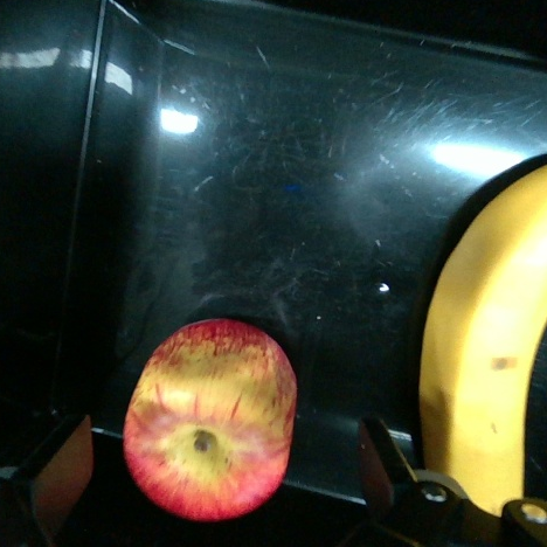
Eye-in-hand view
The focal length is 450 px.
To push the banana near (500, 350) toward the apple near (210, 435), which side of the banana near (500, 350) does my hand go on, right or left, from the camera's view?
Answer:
Right
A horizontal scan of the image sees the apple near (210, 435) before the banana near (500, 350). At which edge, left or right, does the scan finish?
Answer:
Right
